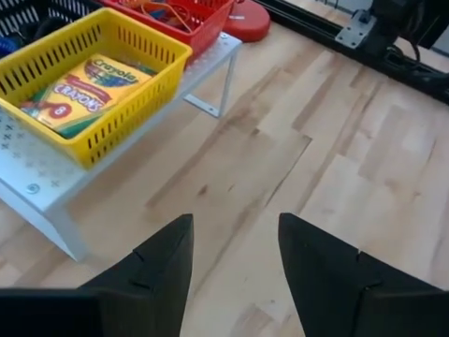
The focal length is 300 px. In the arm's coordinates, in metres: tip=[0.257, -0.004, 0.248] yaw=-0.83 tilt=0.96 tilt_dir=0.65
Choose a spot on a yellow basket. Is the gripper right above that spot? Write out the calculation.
Yellow basket: at (138, 101)
Where the gripper would land: (191, 327)
Gap right in the image ≈ -0.062 m
Gap up in the image ≈ 0.149 m
Image right, in the arm's axes = (cos(yaw), sin(yaw)) = (cos(-0.83), sin(-0.83)) = (0.675, -0.738)
Image up, in the arm's axes = (-sin(yaw), cos(yaw)) = (0.738, 0.675)
Move = gap right × image right + gap up × image up = -0.062 × (0.675, -0.738) + 0.149 × (0.738, 0.675) = (0.068, 0.146) m
Goal = tip + move = (0.257, -0.004) + (0.068, 0.146) = (0.325, 0.142) m
Distance to move = √(0.068² + 0.146²) = 0.161 m
Lined up (within 0.02 m)? 0.161 ≥ 0.02, so no
